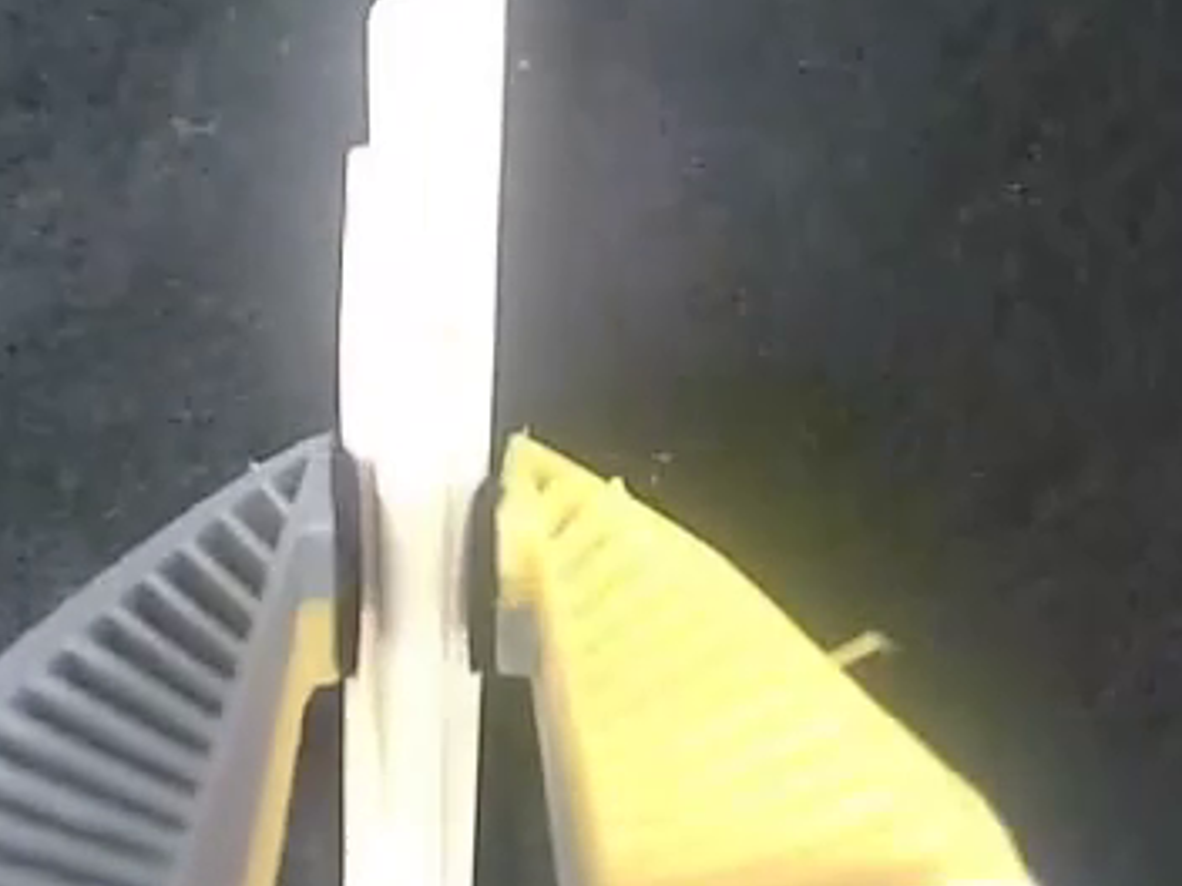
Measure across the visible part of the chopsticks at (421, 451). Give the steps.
Physical size ≈ 1.2 cm
Edges: (341, 449), (492, 454)
Size in pixels = √((492 − 341)² + (454 − 449)²) = 151 px
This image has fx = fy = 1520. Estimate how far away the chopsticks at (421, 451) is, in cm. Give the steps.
Depth = focal length × physical size / size in pixels = 1520 × 1.2 / 151 = 12.1 cm
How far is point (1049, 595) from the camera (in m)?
0.149
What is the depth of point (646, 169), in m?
0.130
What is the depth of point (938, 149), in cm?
13.2
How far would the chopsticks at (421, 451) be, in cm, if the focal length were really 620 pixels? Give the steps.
Depth = focal length × physical size / size in pixels = 620 × 1.2 / 151 = 4.9 cm
